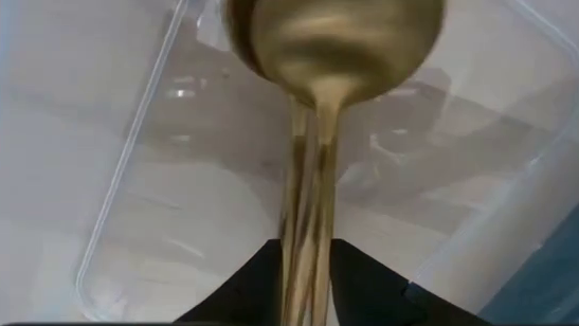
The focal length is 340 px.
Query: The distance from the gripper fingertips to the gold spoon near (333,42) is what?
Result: The gold spoon near (333,42) sits 61 mm from the gripper's fingertips.
